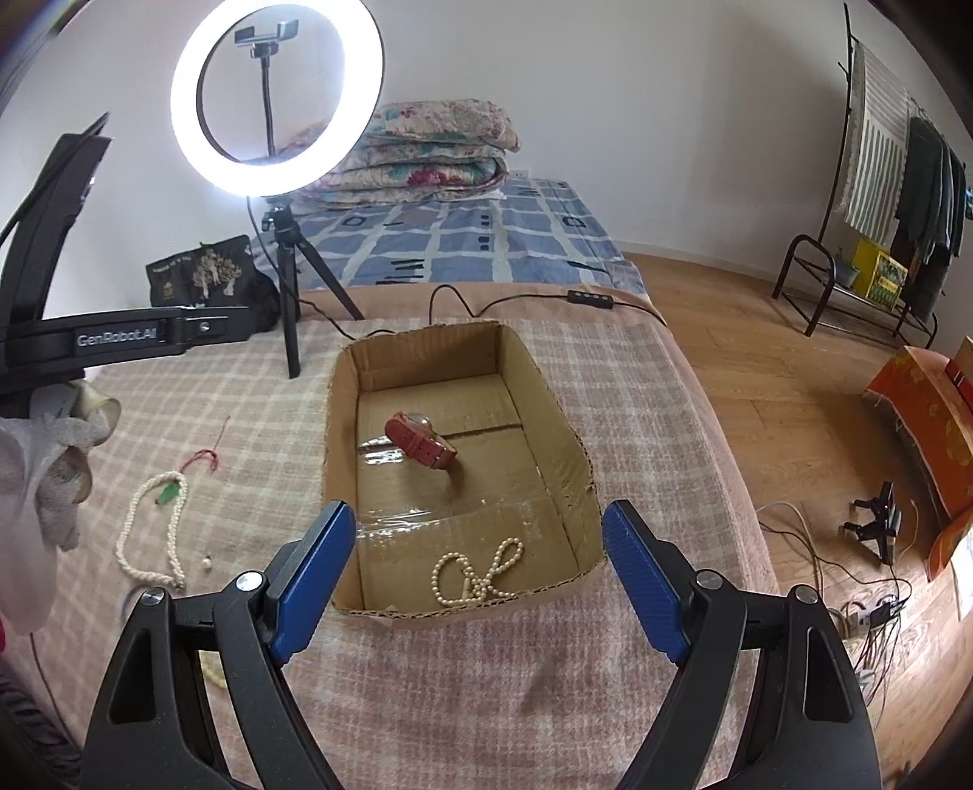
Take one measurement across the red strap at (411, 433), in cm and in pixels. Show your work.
Real size ≈ 6.1 cm
Edges: (392, 416), (448, 464)
Apparent size = √((448 − 392)² + (464 − 416)²) = 74 px
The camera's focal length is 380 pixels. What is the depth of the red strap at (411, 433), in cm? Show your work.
Distance = focal length × real size ÷ apparent size = 380 × 6.1 ÷ 74 = 31.3 cm
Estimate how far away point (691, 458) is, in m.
0.307
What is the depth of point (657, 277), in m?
1.363
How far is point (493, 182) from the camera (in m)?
0.973
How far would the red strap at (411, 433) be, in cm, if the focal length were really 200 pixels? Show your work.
Distance = focal length × real size ÷ apparent size = 200 × 6.1 ÷ 74 = 16.5 cm
